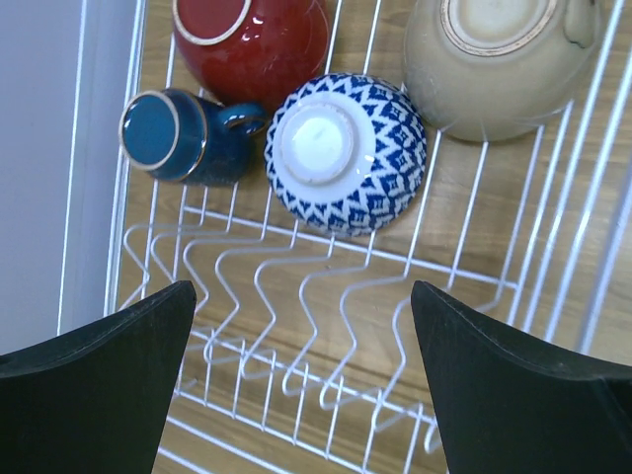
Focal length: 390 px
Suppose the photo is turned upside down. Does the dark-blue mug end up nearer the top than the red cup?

yes

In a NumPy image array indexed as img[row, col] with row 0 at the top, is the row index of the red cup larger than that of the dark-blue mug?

no

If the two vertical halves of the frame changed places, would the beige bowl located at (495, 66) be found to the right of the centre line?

no

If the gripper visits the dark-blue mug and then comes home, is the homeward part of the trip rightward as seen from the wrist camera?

yes

